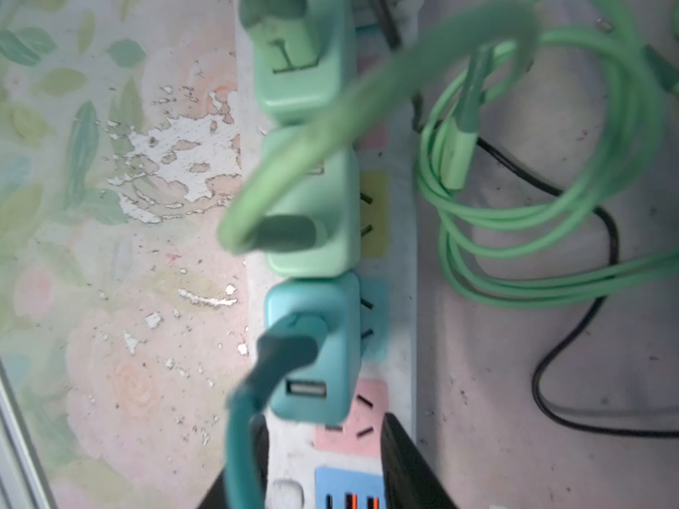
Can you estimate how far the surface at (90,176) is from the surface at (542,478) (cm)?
Roughly 30.7 cm in a straight line.
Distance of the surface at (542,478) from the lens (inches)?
5.7 in from the camera.
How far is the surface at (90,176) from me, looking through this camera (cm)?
Somewhere near 17.8 cm.
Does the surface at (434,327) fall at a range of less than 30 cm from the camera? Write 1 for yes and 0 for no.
1
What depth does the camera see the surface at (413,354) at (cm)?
12.3 cm.
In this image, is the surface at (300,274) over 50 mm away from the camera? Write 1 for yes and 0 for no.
1
